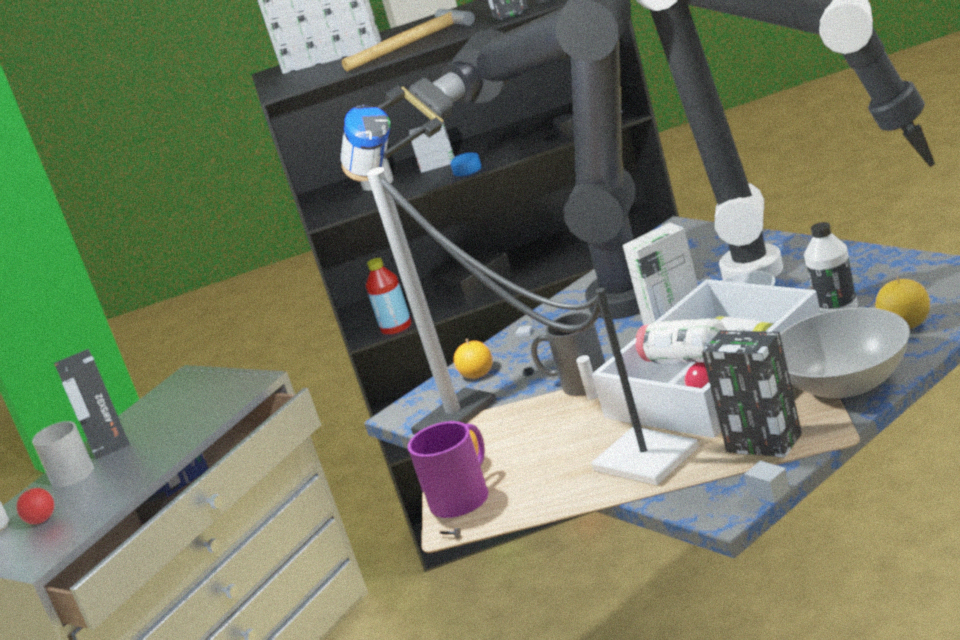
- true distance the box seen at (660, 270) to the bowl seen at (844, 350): 1.1 ft
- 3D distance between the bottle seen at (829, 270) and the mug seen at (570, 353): 1.4 ft
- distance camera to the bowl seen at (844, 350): 7.7 ft
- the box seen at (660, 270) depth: 8.3 ft
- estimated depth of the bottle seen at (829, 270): 8.1 ft
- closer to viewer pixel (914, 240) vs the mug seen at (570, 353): the mug seen at (570, 353)
